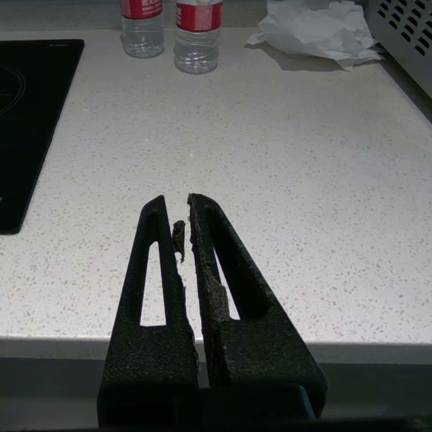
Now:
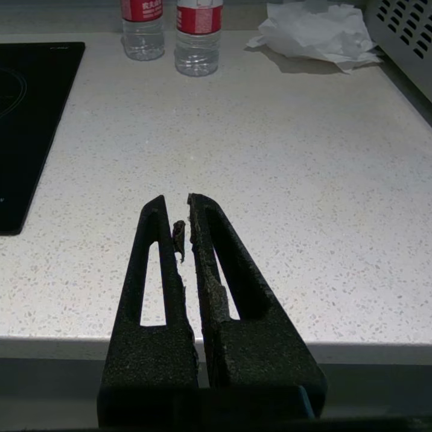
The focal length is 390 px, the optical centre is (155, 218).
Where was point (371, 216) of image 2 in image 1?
[372, 214]
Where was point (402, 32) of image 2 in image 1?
[403, 29]
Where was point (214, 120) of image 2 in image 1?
[214, 118]
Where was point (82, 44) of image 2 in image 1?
[81, 41]
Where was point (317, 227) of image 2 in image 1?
[317, 226]
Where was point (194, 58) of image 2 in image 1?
[194, 56]
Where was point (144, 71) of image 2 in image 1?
[143, 68]
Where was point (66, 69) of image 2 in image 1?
[65, 66]
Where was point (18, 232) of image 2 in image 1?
[17, 231]
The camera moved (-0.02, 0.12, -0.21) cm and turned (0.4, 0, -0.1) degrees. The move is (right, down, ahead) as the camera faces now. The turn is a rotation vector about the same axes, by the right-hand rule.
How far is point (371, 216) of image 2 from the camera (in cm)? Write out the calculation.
Match in image 1: (372, 214)
Lens distortion: small
Without the rotation = (372, 214) rotated by (-0.4, 0, 0.1) degrees = (372, 217)
Shift in x = 372 - 371 = 1 px, too small to triangulate
Depth by eye ≈ 35.9 cm
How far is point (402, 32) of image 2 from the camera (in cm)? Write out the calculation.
Match in image 1: (403, 29)
Lens distortion: small
Without the rotation = (403, 29) rotated by (-0.4, 0, 0.1) degrees = (402, 33)
Shift in y = 33 - 32 = 1 px, too small to triangulate
Depth by eye ≈ 49.4 cm
